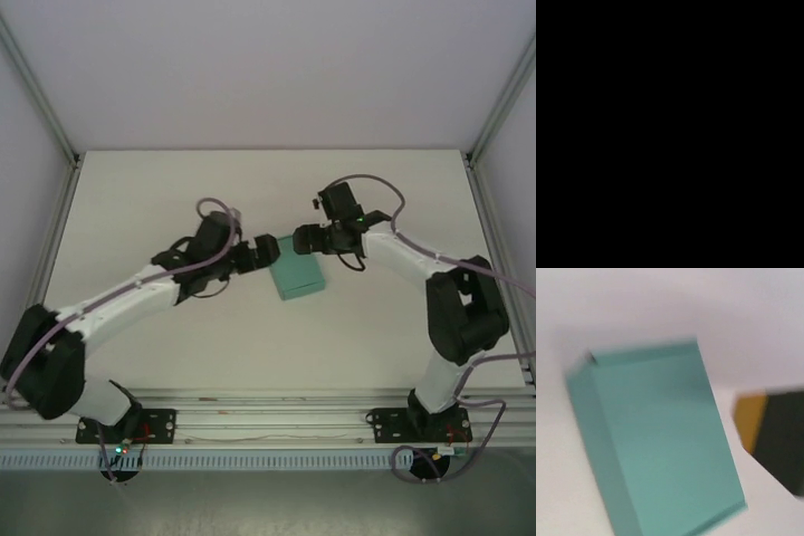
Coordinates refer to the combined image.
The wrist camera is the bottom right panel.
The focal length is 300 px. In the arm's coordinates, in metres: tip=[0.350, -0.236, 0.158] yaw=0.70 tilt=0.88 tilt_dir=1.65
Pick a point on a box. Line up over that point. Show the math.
Box: at (656, 450)
Going straight down, the gripper lands at: (543, 510)
Offset right in the image ~ 0.061 m
Offset up in the image ~ 0.041 m
Image right, in the arm's axes = (cos(yaw), sin(yaw)) = (cos(0.70), sin(0.70)) = (0.765, 0.644)
Image up, in the arm's axes = (-sin(yaw), cos(yaw)) = (-0.644, 0.765)
Move = offset right * image right + offset up * image up = 0.061 * (0.765, 0.644) + 0.041 * (-0.644, 0.765) = (0.020, 0.071) m
Goal = tip + move = (0.350, -0.236) + (0.020, 0.071) = (0.370, -0.165) m
Distance to move = sqrt(0.020**2 + 0.071**2) = 0.074 m
Lined up before moving (within 0.02 m)? 0.074 >= 0.02, so no
